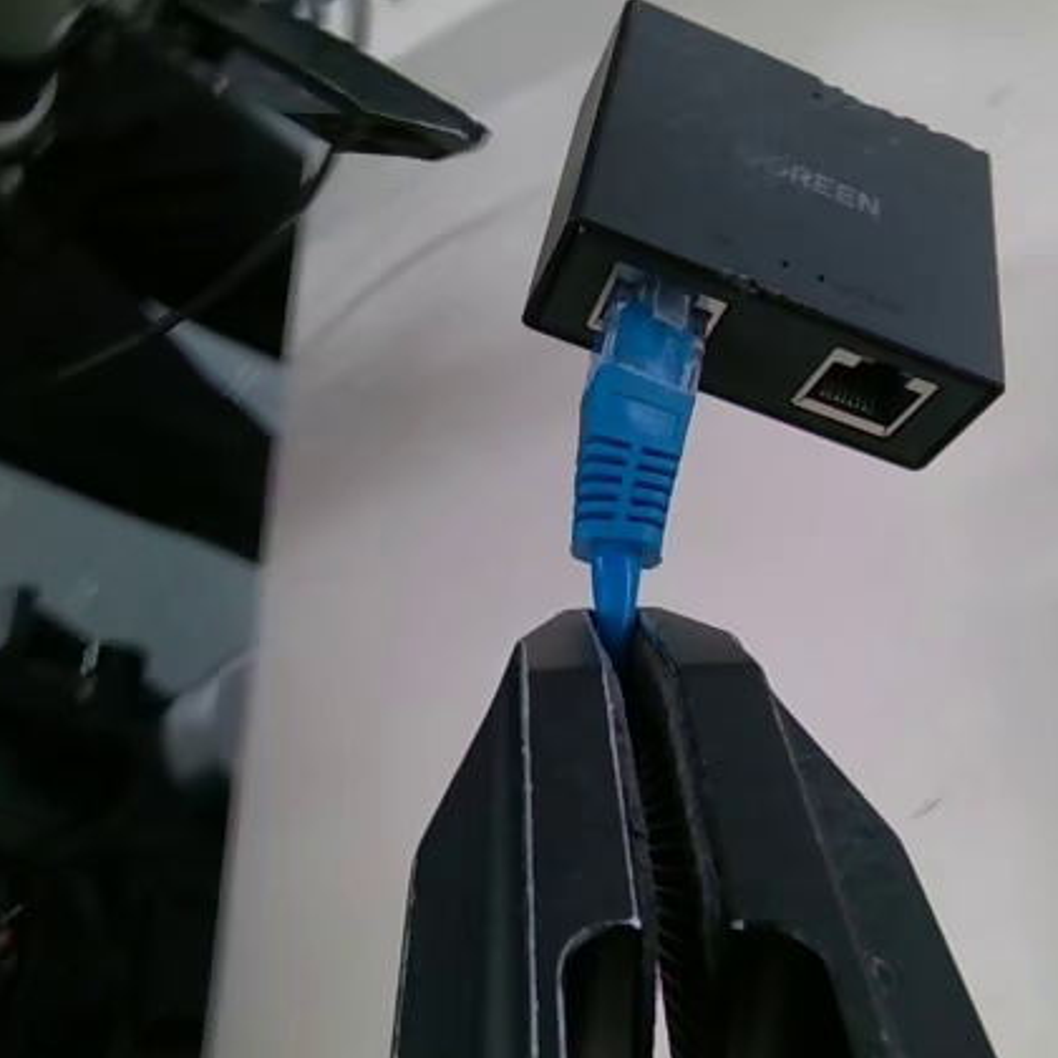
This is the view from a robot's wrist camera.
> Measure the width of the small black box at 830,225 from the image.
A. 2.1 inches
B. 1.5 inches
A
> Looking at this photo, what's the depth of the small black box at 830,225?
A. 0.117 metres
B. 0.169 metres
A
